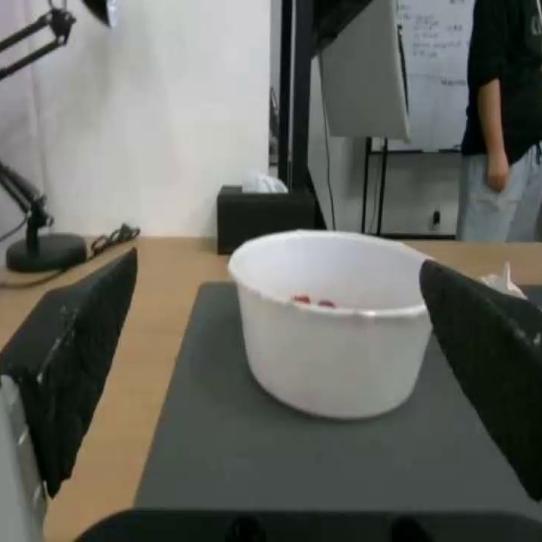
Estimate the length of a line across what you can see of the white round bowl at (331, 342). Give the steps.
True size ~ 21.6 cm
Edge pixels: (326, 232), (336, 417)
Apparent size = sqrt((336 - 326)**2 + (417 - 232)**2) = 185 px
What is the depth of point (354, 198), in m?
2.948
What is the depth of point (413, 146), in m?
2.745
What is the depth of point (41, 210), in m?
0.723
